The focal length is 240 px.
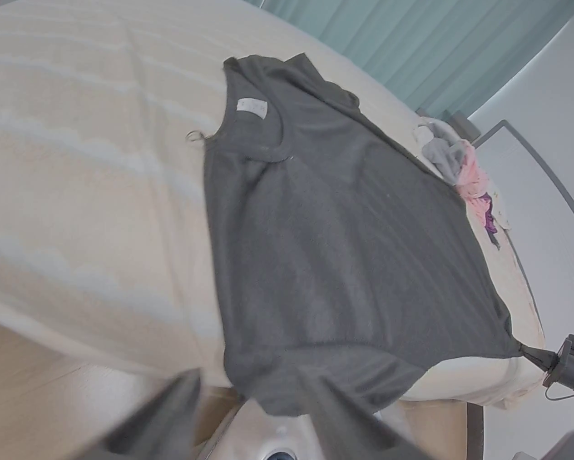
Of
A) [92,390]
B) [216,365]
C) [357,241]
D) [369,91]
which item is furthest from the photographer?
[369,91]

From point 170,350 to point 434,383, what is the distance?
1.060 ft

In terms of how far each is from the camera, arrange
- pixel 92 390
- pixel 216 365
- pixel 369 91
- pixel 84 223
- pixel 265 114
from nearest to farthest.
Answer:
pixel 84 223 < pixel 216 365 < pixel 265 114 < pixel 92 390 < pixel 369 91

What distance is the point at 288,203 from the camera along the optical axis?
17.1 cm

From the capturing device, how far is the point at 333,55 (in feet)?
2.662

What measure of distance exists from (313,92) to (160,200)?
32.5cm

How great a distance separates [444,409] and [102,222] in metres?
1.361

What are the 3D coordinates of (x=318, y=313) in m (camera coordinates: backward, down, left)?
(-0.141, 0.051, -0.020)

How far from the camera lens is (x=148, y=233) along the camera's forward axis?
11.0 cm

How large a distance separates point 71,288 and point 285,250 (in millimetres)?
127

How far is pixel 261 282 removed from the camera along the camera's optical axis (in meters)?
0.132

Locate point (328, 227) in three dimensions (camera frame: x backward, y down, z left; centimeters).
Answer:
(-18.0, -0.2, -3.1)

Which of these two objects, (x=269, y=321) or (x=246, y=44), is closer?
(x=269, y=321)

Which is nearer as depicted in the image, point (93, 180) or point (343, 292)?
point (93, 180)

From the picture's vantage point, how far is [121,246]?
10.1 cm

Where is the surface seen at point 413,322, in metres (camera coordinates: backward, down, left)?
(-0.190, 0.079, -0.114)

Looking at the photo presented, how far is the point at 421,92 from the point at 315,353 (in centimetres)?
203.9

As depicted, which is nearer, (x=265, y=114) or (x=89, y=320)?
(x=89, y=320)

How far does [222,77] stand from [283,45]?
36.3cm

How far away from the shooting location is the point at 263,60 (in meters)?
0.317

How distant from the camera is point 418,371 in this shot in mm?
179

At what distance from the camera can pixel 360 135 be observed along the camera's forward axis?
0.359 meters

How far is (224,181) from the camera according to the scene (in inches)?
5.90
